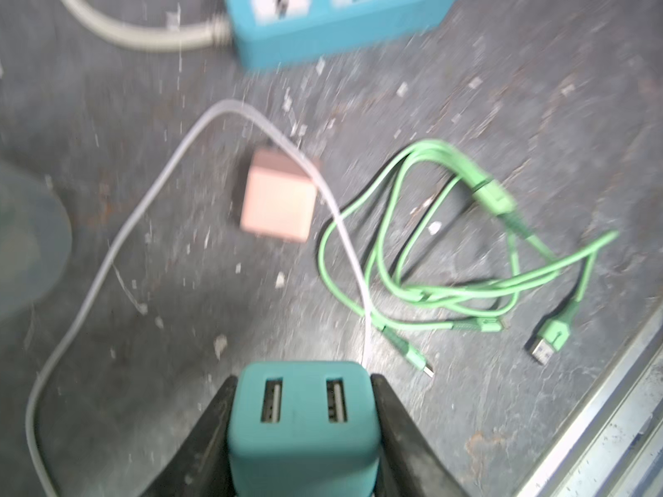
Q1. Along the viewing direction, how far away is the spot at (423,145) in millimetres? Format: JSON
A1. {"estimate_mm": 198}

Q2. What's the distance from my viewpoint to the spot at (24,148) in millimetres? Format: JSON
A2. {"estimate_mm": 152}

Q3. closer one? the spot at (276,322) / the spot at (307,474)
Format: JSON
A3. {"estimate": "spot at (307,474)"}

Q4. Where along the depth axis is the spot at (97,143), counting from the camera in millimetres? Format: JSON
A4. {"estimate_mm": 161}

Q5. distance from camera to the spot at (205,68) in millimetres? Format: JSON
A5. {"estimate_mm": 177}

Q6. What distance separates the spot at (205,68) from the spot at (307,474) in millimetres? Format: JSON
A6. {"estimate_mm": 214}

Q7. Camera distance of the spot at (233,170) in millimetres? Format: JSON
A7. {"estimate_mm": 176}

